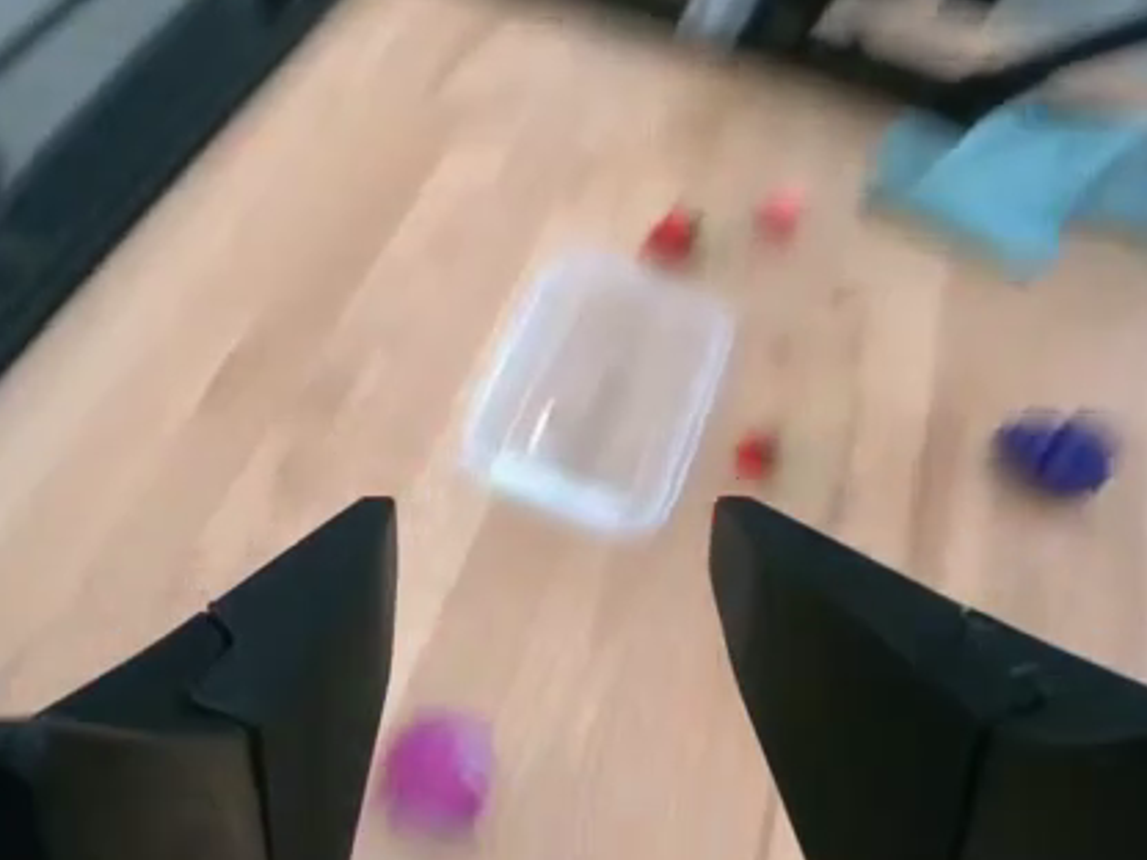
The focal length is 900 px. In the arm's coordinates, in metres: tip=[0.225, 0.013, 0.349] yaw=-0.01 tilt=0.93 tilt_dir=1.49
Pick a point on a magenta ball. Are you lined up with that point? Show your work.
Magenta ball: pixel (439, 751)
Where the gripper would land, going straight down: (425, 852)
Offset right in the picture ≈ 0.004 m
Offset up in the picture ≈ 0.037 m
Picture right, in the arm's axes = (cos(yaw), sin(yaw)) = (cos(-0.01), sin(-0.01)) = (1.000, -0.010)
Picture up, in the arm's axes = (-sin(yaw), cos(yaw)) = (0.010, 1.000)
Move = offset right × picture right + offset up × picture up = 0.004 × (1.000, -0.010) + 0.037 × (0.010, 1.000) = (0.004, 0.037) m
New position = tip + move = (0.225, 0.013) + (0.004, 0.037) = (0.229, 0.050) m
Length of the move = √(0.004² + 0.037²) = 0.037 m
Lined up (within 0.02 m)? 0.037 ≥ 0.02, so no
